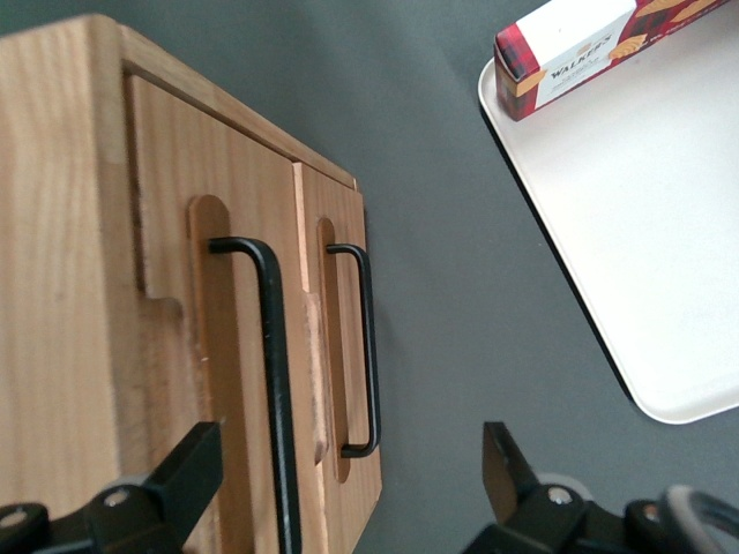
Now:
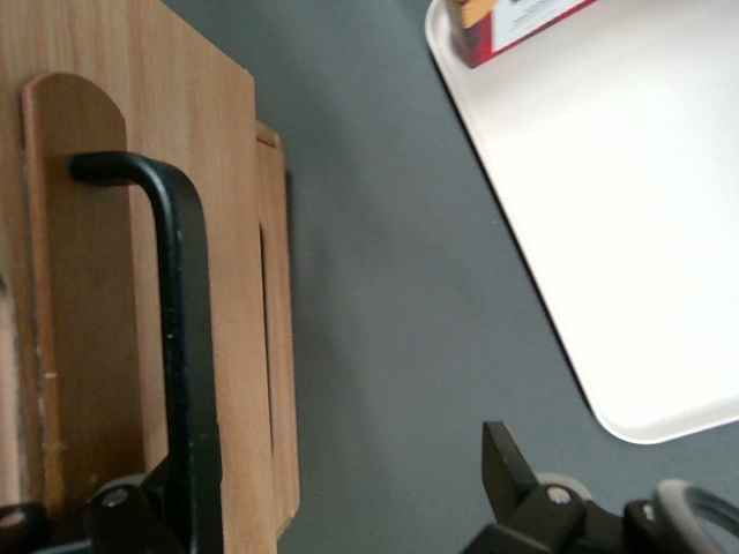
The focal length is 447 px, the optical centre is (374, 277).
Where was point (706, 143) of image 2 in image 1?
[714, 175]
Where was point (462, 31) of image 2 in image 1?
[513, 97]
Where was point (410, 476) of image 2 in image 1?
[477, 461]
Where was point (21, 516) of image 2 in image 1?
on the gripper
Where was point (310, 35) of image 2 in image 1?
[379, 97]
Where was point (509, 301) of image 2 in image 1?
[556, 310]
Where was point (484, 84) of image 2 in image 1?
[528, 134]
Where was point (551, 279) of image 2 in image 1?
[591, 290]
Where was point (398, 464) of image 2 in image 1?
[467, 451]
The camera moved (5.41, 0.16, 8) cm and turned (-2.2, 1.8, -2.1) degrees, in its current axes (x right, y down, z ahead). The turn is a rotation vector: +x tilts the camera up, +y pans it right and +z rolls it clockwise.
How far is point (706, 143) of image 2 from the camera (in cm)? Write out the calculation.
In image 1: (714, 175)
Lens distortion: small
Without the rotation = (714, 175) rotated by (2.2, -1.8, 2.1) degrees = (699, 172)
Disparity in y = 172 − 143 = 29 px
Pixels from centre = 172 − 277 = -105 px
Depth = (focal length × move down − pixels from centre × move ahead) ÷ disparity = (447 × 0.16 − (-105) × 8) ÷ 29 = (71.52 − (-840)) ÷ 29 = 911.52 ÷ 29 = 31.4 cm
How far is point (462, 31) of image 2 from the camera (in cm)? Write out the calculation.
In image 1: (513, 97)
Lens distortion: small
Without the rotation = (513, 97) rotated by (2.2, -1.8, 2.1) degrees = (507, 84)
Disparity in y = 84 − 31 = 53 px
Pixels from centre = 84 − 277 = -193 px
Depth = (focal length × move down − pixels from centre × move ahead) ÷ disparity = (447 × 0.16 − (-193) × 8) ÷ 53 = (71.52 − (-1544)) ÷ 53 = 1615.52 ÷ 53 = 30.5 cm
